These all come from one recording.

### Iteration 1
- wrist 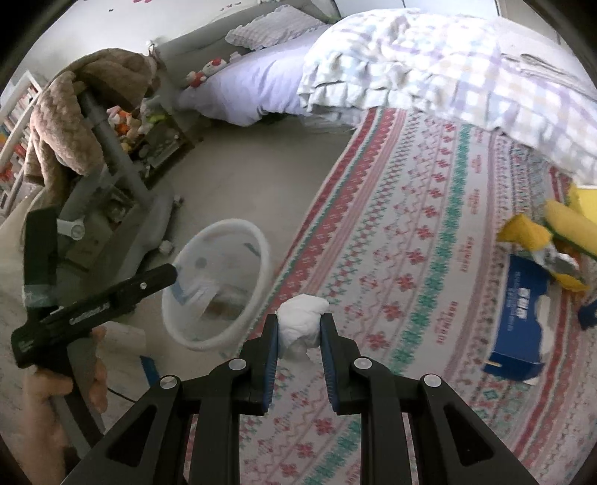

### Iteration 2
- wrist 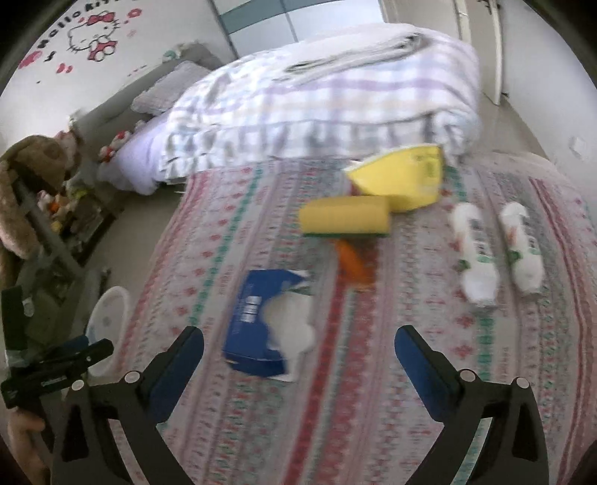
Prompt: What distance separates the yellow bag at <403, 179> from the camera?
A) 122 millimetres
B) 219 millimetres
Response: B

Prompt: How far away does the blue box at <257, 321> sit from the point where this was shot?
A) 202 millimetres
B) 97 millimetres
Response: A

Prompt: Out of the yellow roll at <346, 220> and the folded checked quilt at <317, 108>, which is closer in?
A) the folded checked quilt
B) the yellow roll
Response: B

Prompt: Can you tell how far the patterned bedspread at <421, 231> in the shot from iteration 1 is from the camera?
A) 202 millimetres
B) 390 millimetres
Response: A

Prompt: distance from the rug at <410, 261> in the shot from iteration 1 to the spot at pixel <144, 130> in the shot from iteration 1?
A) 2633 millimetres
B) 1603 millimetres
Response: B

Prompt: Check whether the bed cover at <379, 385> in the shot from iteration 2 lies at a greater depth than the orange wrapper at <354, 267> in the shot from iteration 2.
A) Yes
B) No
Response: B

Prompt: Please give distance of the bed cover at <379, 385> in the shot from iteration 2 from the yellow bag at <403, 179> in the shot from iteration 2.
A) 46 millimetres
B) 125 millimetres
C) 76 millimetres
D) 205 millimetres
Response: D

